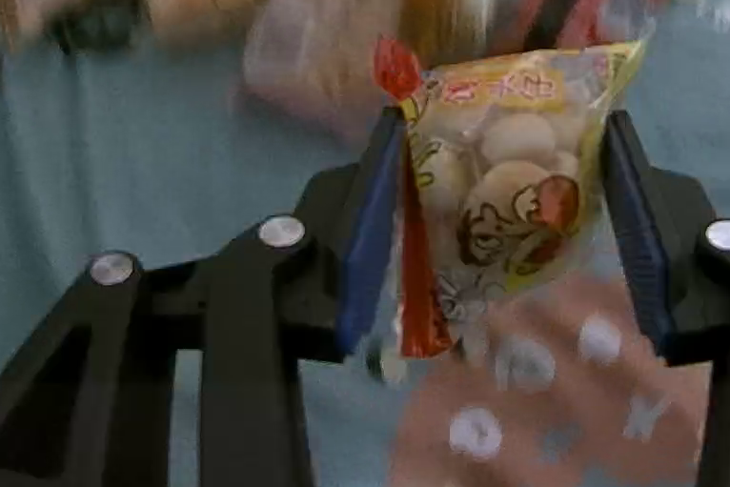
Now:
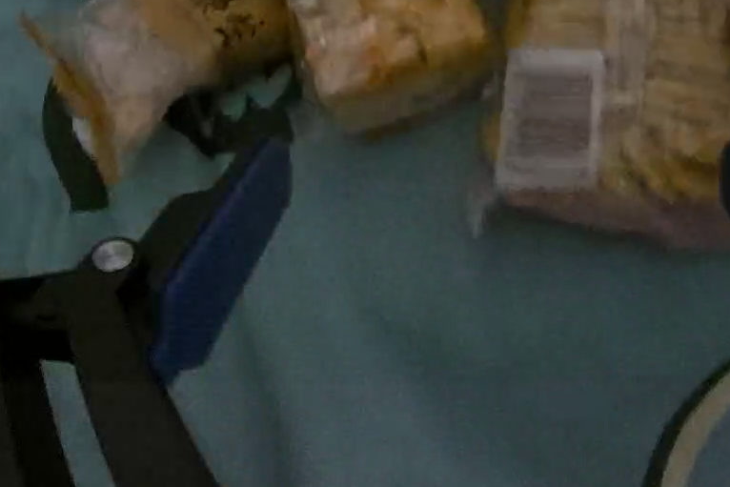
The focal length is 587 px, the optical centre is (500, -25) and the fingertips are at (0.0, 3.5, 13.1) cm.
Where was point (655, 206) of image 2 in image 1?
[335, 106]
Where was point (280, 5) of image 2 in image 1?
out of view
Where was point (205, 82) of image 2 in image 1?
[77, 4]
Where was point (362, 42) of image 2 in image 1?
out of view
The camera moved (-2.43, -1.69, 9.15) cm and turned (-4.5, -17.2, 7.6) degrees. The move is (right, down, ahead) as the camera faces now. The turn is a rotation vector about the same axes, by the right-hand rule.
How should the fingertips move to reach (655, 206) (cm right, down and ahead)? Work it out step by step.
Same point in image 1: (335, 106)
Lens distortion: large, but it has little effect on this depth
With the camera's turn undone = (335, 106) rotated by (4.5, 17.2, -7.6) degrees = (531, 63)
Shift in y = 63 - 206 = -143 px
Pixels from centre = 63 - (-25) = 88 px
Depth = (focal length * move down - pixels from centre * move ahead) / shift = (587 * (-1.69) - 88 * 9.15) / (-143) = (-992.03 - 805.2) / (-143) = -1797.23 / (-143) = 12.6 cm
Right of the camera: about 3.6 cm
Down from the camera: about 5.4 cm
From the fingertips = (right, down, depth) - fingertips = (3.6, 5.4, 12.6) - (0.0, 3.5, 13.1) = (3.6, 1.9, -0.5) cm
If I closed now, would that point be between the fingertips? maybe
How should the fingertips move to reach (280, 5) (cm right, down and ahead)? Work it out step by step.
Same point in image 1: out of view, so can't triangulate
Estimated depth: about 15.6 cm
Right of the camera: about -6.1 cm
Down from the camera: about 0.8 cm
From the fingertips = (right, down, depth) - fingertips = (-6.1, 0.8, 15.6) - (0.0, 3.5, 13.1) = (-6.1, -2.7, 2.5) cm
If I closed now, would that point be between the fingertips? no
